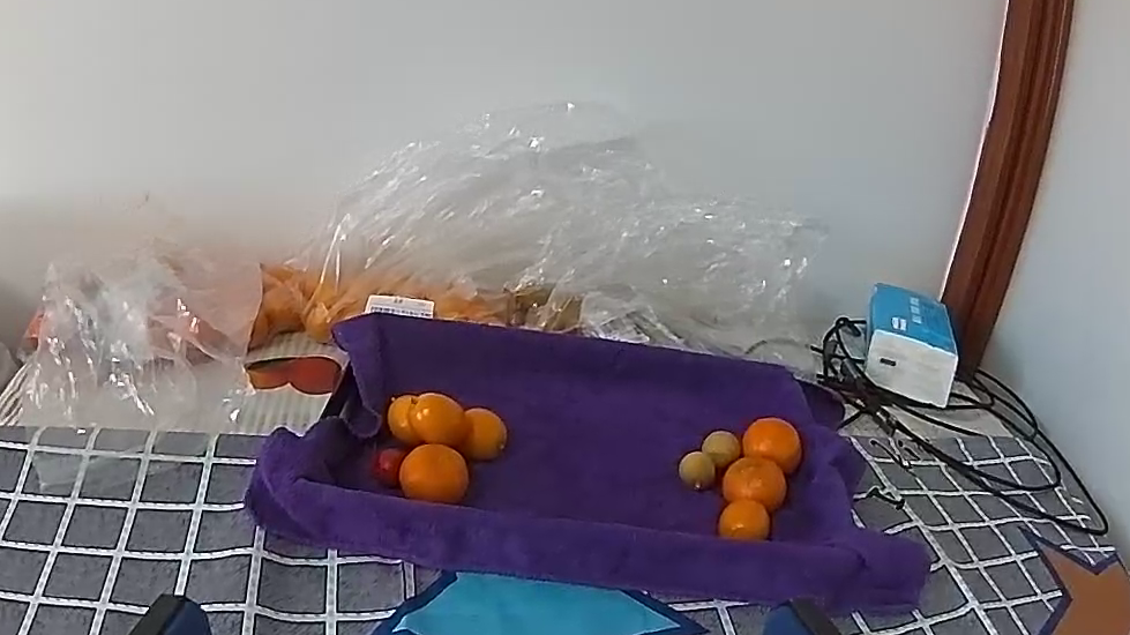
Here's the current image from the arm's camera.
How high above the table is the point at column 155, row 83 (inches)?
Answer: 8.0 in
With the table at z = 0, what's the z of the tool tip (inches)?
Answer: 7.3 in
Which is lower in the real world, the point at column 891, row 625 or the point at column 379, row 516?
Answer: The point at column 891, row 625
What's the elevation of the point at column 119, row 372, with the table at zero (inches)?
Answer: 1.3 in
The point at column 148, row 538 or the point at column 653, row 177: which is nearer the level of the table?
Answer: The point at column 148, row 538
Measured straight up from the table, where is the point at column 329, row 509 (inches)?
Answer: 1.0 in
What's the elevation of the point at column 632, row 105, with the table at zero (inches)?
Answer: 7.8 in
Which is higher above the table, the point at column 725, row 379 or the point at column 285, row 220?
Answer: The point at column 285, row 220
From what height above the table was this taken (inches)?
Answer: 11.2 in
